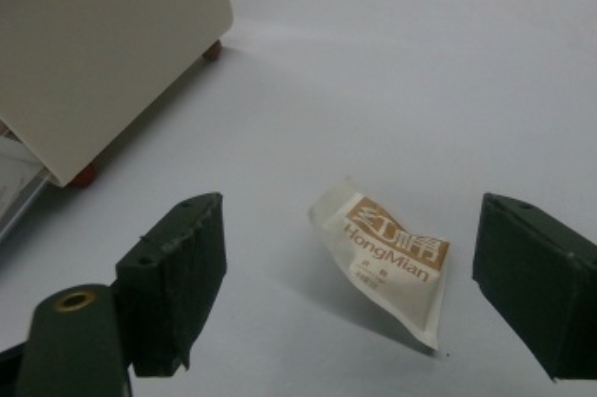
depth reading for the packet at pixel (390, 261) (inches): 5.8
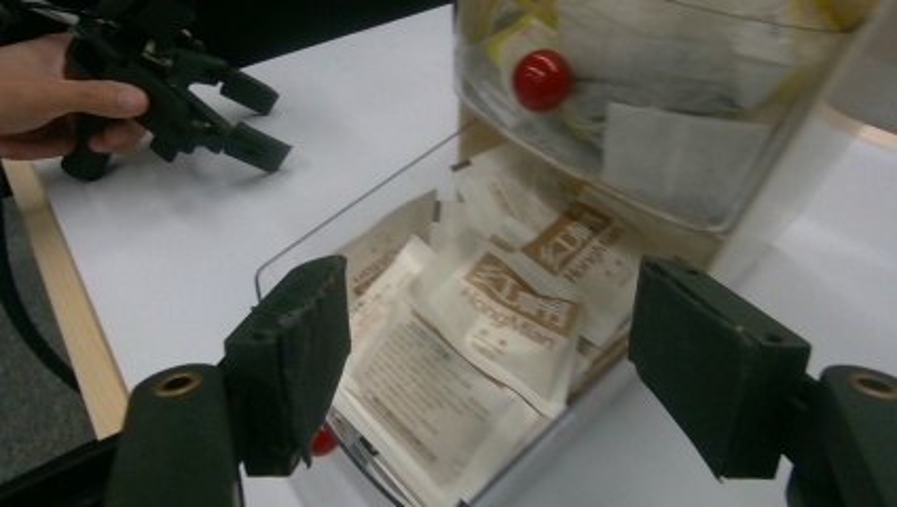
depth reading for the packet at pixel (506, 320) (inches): 6.5
